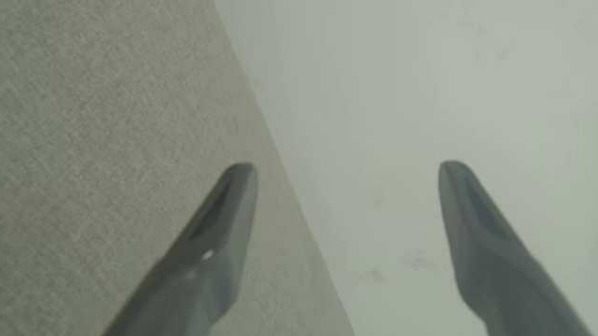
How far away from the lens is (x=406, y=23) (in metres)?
0.594

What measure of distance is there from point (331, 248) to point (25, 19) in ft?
2.480

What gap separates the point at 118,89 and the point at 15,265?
3.94 inches

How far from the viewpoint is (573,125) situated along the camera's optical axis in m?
0.665

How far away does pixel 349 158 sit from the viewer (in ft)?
2.478

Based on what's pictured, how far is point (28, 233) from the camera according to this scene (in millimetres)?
185

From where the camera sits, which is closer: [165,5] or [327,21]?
[165,5]

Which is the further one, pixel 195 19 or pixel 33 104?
pixel 195 19

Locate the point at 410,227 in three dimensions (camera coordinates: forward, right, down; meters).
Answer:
(0.845, 0.206, 0.111)

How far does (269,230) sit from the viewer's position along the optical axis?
416mm

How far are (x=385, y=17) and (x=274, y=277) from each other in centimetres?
37.5

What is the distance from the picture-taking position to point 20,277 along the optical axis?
18.0cm

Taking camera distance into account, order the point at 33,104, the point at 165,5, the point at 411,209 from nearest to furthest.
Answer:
the point at 33,104
the point at 165,5
the point at 411,209

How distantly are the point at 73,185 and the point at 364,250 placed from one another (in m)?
0.741

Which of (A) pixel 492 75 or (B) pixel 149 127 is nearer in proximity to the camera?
(B) pixel 149 127

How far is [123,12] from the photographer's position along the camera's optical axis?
261 millimetres

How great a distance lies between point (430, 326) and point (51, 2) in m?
1.027

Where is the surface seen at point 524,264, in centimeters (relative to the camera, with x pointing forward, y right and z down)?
(7.2, 3.7, 1.6)

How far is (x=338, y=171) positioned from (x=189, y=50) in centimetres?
47.7

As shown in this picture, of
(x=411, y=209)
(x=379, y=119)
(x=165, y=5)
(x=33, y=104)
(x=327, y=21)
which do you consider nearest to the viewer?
(x=33, y=104)

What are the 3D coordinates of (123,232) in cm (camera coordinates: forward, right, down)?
(23.3, -8.3, 3.1)

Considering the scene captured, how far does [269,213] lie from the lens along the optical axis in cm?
42.4

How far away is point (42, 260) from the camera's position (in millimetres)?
190
